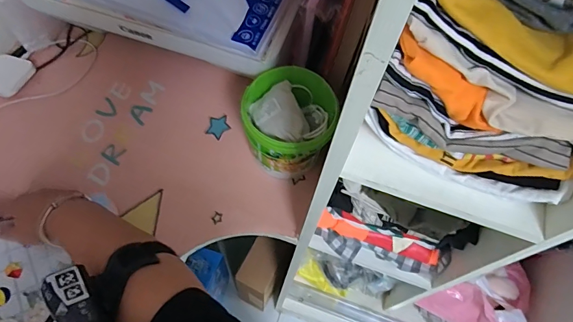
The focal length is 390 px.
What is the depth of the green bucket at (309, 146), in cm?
58.9
